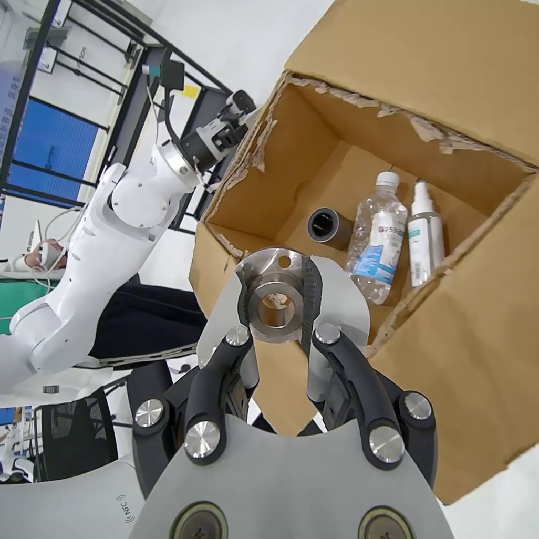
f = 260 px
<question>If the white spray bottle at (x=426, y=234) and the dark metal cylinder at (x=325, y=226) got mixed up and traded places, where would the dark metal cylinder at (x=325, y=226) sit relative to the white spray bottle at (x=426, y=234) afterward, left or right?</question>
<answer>Right.</answer>
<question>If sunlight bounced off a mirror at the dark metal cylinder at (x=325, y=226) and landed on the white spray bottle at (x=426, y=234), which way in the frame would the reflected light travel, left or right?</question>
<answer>Right.</answer>
